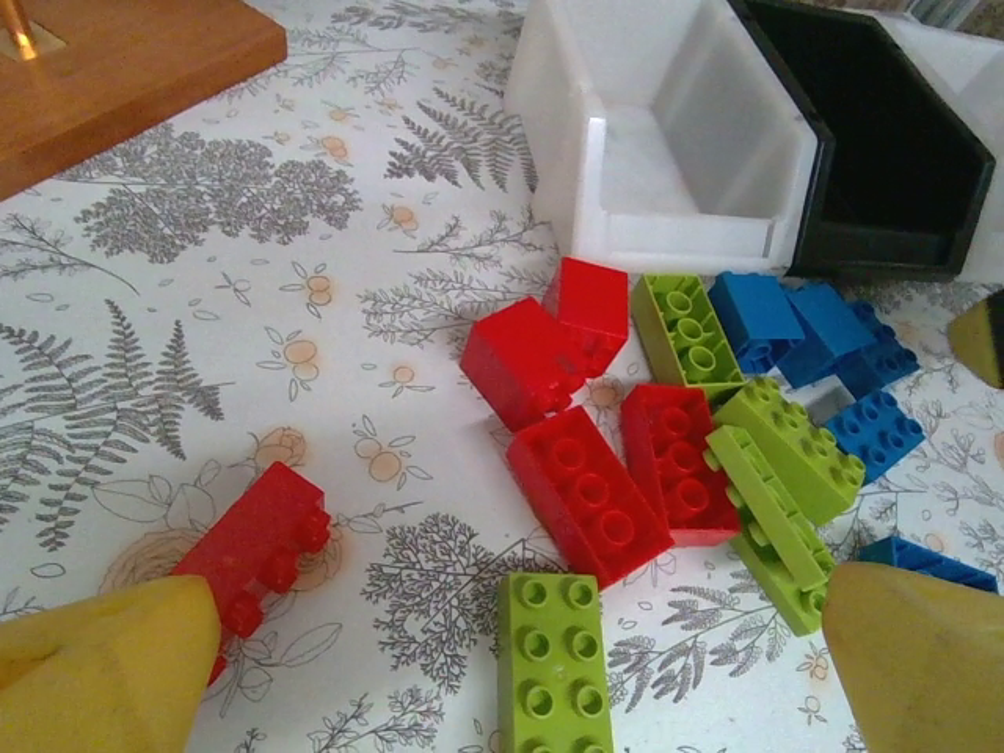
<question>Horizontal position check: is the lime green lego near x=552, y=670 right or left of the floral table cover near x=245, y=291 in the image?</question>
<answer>right</answer>
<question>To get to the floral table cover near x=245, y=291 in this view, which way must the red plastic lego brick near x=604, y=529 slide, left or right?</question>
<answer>left</answer>
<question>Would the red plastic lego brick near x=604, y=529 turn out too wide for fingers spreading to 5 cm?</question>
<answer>No.</answer>
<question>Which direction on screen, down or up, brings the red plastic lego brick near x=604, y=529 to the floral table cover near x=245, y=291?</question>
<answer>up</answer>
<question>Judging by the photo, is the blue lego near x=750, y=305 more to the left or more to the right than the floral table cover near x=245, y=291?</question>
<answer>right</answer>
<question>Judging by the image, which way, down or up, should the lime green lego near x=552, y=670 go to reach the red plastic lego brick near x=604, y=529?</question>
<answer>up</answer>
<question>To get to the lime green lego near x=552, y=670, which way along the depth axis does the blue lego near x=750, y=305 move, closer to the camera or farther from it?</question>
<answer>closer</answer>
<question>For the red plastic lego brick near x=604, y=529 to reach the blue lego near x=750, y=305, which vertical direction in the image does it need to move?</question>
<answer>up</answer>
